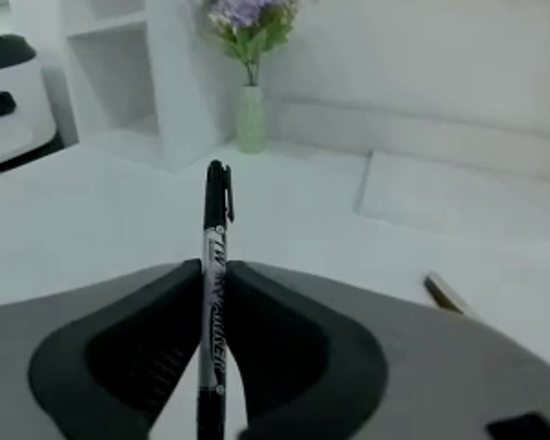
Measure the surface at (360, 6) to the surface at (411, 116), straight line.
8.5 in.
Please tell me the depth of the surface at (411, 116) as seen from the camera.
18.5 in.
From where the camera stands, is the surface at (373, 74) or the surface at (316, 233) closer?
The surface at (316, 233).
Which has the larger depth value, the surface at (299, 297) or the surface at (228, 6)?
The surface at (228, 6).
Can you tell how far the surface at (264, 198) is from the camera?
15.9 in.
